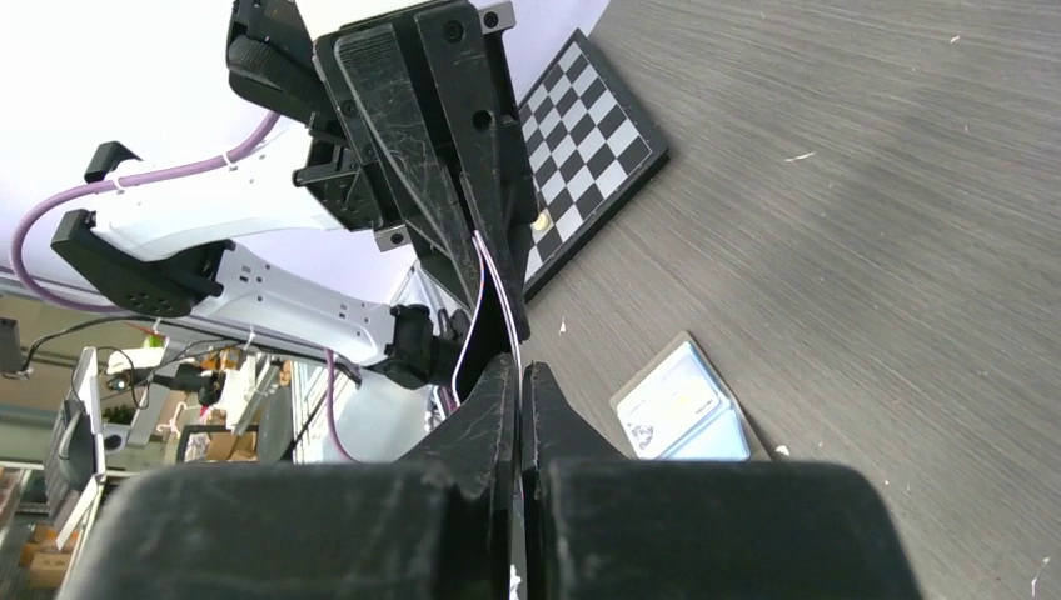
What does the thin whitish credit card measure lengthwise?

9.1 centimeters.

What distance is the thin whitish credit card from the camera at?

46.4 centimeters.

